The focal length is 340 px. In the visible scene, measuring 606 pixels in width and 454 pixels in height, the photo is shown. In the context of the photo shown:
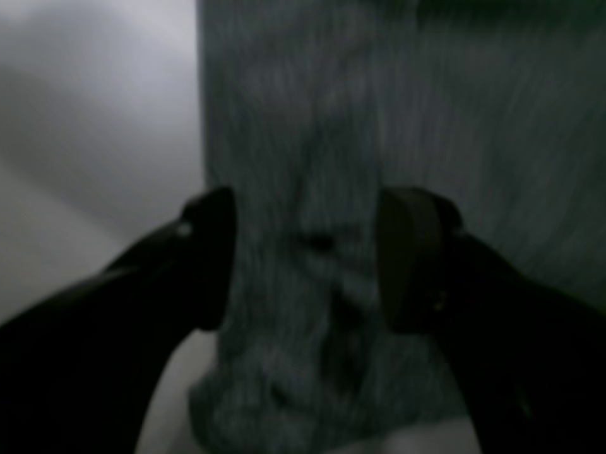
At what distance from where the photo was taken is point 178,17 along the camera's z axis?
189mm

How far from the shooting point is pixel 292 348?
0.18 m

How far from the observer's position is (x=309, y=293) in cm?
18.1

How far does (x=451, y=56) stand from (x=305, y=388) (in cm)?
18.9

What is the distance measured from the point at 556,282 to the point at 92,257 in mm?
249

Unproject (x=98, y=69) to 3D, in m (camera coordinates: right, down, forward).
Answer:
(-0.114, -0.089, 0.195)

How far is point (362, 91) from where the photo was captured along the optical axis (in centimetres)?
18.0

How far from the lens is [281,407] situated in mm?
180

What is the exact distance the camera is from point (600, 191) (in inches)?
6.70

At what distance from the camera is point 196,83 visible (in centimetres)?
18.9

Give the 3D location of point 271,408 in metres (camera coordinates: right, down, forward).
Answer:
(-0.016, 0.096, 0.180)

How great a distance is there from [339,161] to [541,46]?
119 mm

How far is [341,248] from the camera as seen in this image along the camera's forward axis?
18.0 centimetres

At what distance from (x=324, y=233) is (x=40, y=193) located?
0.533 ft

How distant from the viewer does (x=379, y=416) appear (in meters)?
0.17

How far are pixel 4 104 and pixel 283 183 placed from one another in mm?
170

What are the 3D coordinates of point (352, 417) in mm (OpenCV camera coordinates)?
(26, 99, 175)

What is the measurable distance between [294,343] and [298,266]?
4.1 cm
